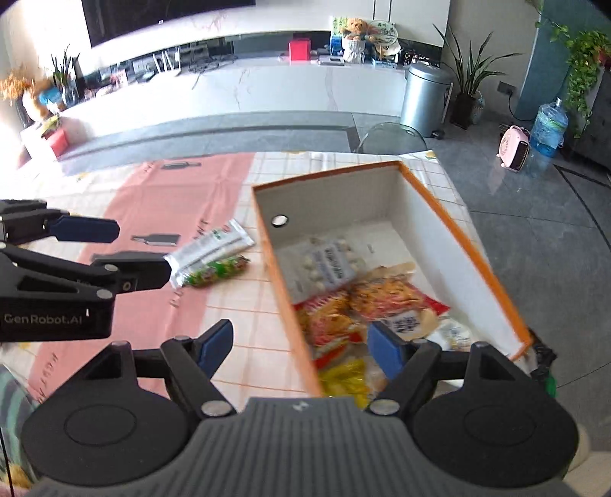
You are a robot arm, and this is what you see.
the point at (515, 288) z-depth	32.9 inches
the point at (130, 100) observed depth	57.1 inches
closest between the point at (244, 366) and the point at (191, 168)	the point at (244, 366)
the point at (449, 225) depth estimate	12.2 inches
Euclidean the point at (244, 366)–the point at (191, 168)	17.0 inches
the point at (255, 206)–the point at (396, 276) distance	7.3 inches
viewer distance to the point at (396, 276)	13.2 inches
